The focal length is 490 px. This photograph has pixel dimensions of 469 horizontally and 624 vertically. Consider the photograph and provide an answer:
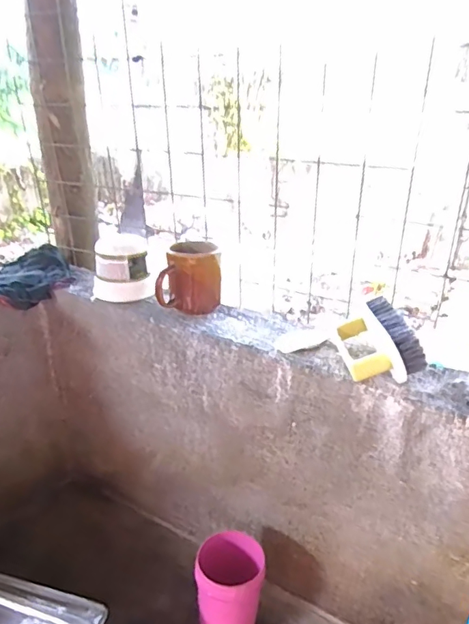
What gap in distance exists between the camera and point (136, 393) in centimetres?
73.7

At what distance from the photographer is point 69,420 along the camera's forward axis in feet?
2.92

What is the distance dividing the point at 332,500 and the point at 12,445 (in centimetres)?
54.1

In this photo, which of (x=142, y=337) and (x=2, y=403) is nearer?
(x=142, y=337)

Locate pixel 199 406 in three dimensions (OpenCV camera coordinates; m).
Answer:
(-0.048, 0.133, 0.668)

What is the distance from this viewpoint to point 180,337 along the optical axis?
640 millimetres

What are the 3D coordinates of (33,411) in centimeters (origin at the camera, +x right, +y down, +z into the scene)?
(-34.7, 17.3, 83.1)

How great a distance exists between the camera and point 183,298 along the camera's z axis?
0.66 metres

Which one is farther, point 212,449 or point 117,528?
point 117,528

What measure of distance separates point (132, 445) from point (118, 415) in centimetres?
5.6

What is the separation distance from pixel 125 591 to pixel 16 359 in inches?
15.63

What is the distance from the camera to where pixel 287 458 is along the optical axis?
2.000 ft

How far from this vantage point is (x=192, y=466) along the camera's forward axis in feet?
2.37

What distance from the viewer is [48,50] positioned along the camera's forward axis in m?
0.74

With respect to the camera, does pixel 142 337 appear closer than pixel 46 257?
Yes

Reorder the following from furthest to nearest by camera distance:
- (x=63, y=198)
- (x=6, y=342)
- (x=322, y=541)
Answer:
(x=63, y=198) > (x=6, y=342) > (x=322, y=541)

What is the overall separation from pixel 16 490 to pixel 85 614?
0.34 meters

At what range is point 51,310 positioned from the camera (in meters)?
0.77

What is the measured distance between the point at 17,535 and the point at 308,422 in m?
0.59

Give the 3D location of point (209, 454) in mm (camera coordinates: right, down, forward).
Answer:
(-36, 209, 695)

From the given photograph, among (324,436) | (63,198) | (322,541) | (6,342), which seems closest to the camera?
(324,436)

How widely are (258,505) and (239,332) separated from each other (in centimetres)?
25.3

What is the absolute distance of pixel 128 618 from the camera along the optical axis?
0.68 metres
